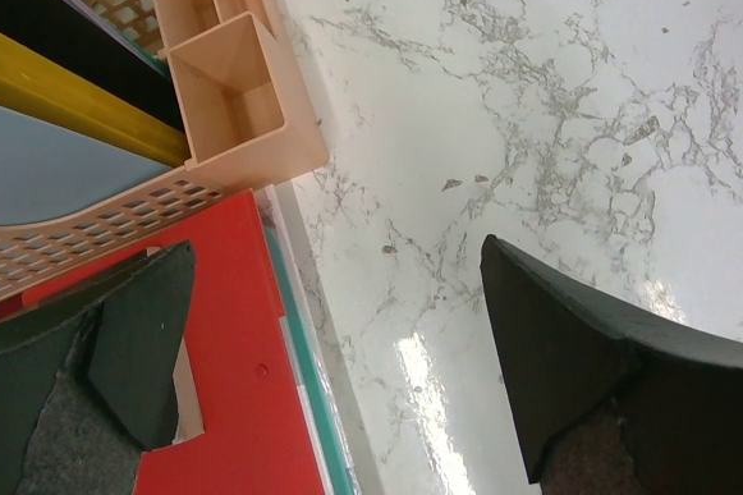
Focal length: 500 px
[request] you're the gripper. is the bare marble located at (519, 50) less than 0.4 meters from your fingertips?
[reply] Yes.
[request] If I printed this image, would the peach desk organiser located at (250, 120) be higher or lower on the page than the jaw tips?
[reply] Higher.
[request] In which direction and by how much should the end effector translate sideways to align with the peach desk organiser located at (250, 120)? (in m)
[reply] 0.069 meters left.
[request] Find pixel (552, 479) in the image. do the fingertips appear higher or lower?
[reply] Higher.
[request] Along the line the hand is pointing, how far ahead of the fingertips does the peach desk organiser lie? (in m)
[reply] 0.212 meters.
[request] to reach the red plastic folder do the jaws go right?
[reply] No.
